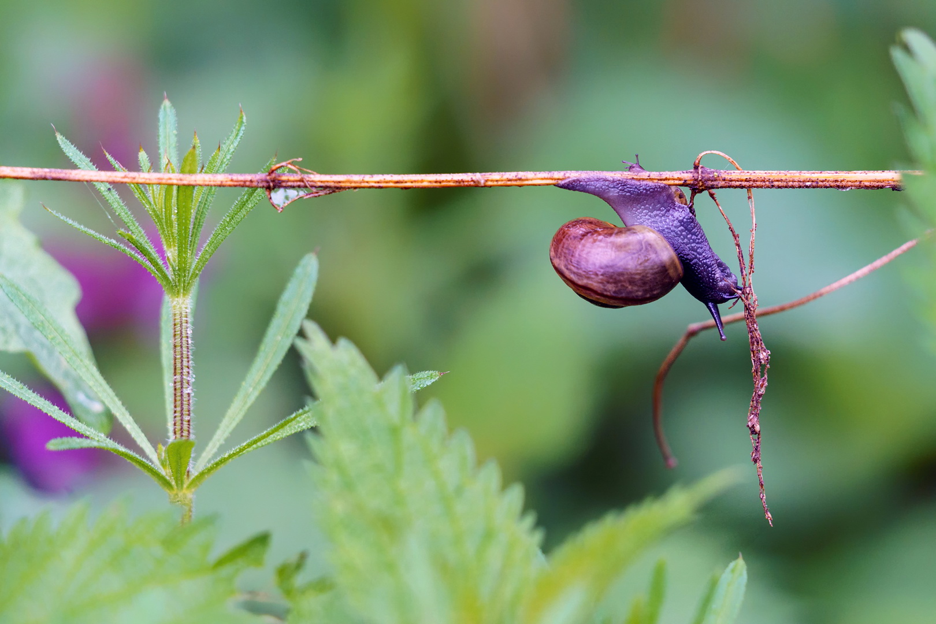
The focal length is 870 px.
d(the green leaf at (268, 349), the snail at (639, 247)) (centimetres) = 5.5
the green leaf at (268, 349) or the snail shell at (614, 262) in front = green leaf
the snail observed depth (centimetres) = 12.7
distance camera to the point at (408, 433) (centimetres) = 7.4
